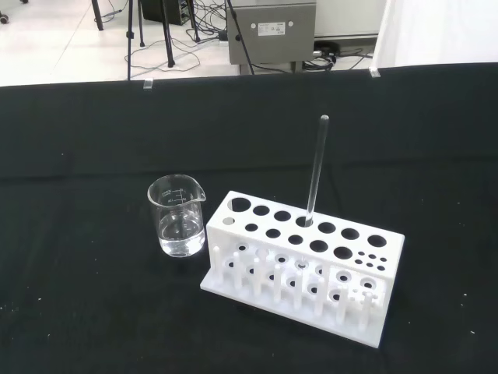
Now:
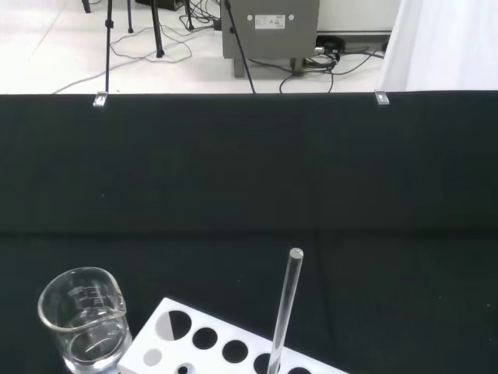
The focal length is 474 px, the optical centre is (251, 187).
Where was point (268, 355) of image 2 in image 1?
[304, 217]
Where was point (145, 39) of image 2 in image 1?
[156, 51]
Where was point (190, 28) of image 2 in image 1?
[197, 40]
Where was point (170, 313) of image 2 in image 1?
[235, 199]
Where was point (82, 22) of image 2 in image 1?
[96, 39]
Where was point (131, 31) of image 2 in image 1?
[142, 45]
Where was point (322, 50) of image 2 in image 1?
[320, 53]
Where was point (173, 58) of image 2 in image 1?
[184, 66]
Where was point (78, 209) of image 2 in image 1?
[147, 158]
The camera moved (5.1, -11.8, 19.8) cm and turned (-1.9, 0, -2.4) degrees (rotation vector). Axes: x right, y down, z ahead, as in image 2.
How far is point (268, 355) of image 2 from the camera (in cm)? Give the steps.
In image 1: (304, 217)
Lens distortion: small
Corrected for the turn = (304, 217) rotated by (1.9, 0, 2.4) degrees = (303, 203)
Shift in y = 203 - 355 = -152 px
Pixels from centre = 203 - 187 = 16 px
Depth = (focal length × move down - pixels from centre × move ahead) / shift = (474 × (-11.8) - 16 × 19.8) / (-152) = (-5593.2 - 316.8) / (-152) = -5910 / (-152) = 38.9 cm
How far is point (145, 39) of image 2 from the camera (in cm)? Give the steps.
In image 1: (156, 51)
Lens distortion: small
Corrected for the turn = (156, 51) rotated by (1.9, 0, 2.4) degrees = (161, 30)
Shift in x = 161 - 145 = 16 px
Pixels from centre = 161 - 251 = -90 px
Depth = (focal length × move right - pixels from centre × move ahead) / shift = (474 × 5.1 - (-90) × 19.8) / 16 = (2417.4 - (-1782)) / 16 = 4199.4 / 16 = 262.5 cm
